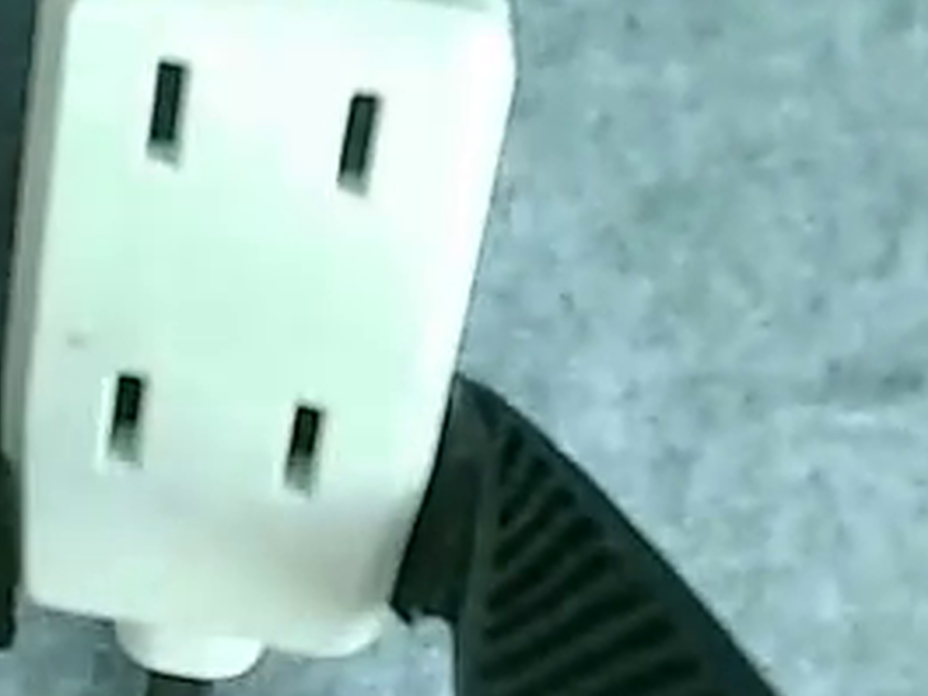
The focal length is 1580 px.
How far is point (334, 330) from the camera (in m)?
0.10
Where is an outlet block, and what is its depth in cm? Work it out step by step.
Location: (253, 236)
Endpoints: (11, 259), (460, 335)
Span in the image = √((460 - 11)² + (335 - 259)²) = 455 px
Actual span ≈ 2.9 cm
Depth = focal length × actual span / span in the image = 1580 × 2.9 / 455 = 10.1 cm
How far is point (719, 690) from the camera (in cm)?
8.4
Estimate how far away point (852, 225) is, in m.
0.13
